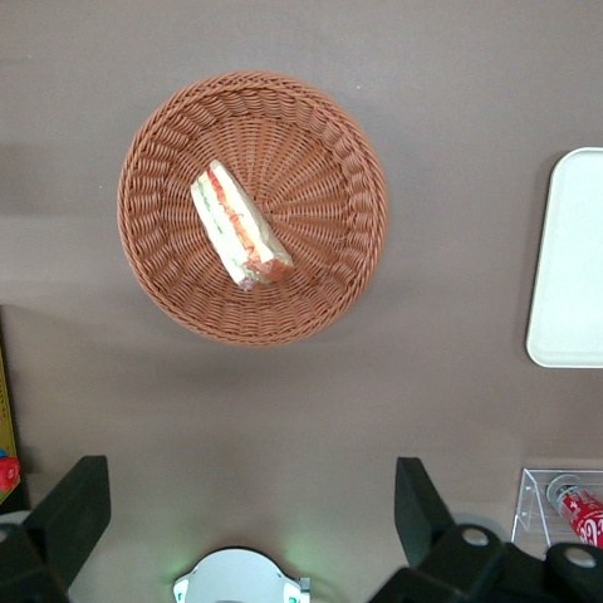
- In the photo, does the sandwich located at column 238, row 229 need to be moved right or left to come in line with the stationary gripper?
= right
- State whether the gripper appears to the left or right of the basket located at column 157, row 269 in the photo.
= right
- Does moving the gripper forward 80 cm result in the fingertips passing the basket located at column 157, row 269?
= Yep.
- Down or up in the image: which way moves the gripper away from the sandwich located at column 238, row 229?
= down
